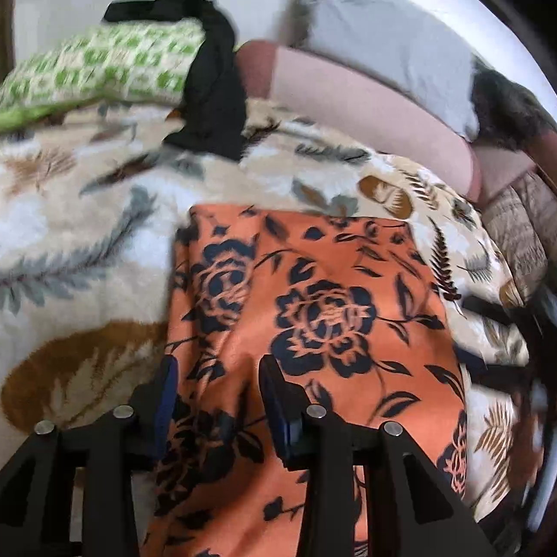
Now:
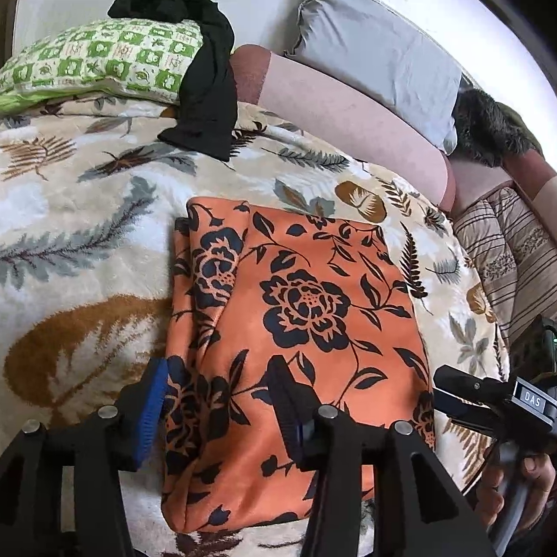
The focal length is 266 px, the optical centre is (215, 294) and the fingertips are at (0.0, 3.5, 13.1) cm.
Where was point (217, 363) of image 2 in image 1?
[221, 395]
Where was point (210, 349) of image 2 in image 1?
[212, 380]
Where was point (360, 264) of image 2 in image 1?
[391, 263]
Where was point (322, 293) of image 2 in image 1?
[347, 305]
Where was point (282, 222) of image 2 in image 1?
[297, 226]
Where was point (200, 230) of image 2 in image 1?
[202, 242]
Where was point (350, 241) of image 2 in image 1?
[377, 240]
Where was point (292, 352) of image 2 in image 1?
[305, 379]
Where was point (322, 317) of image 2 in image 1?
[343, 336]
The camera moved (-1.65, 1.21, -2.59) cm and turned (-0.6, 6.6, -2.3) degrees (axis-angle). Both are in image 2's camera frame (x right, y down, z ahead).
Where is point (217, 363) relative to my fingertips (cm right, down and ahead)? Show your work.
Same point in image 1: (221, 395)
Lens distortion: too large to triangulate
Depth by eye ≈ 14.0 cm
Right of the camera = (x - centre x) * depth / focal length = (217 - 215) * 14.0 / 266 = 0.1 cm
Down from the camera = (y - centre y) * depth / focal length = (363 - 294) * 14.0 / 266 = 3.6 cm
From the fingertips = (right, down, depth) - fingertips = (0.1, 3.6, 14.0) - (0.0, 3.5, 13.1) = (0.1, 0.1, 0.9) cm
Between the fingers? maybe
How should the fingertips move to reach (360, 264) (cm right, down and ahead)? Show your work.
Same point in image 1: (391, 263)
Lens distortion: too large to triangulate
Depth by eye ≈ 22.7 cm
Right of the camera ≈ 13.9 cm
Down from the camera ≈ -2.9 cm
From the fingertips = (right, down, depth) - fingertips = (13.9, -2.9, 22.7) - (0.0, 3.5, 13.1) = (13.9, -6.4, 9.6) cm
Between the fingers? no
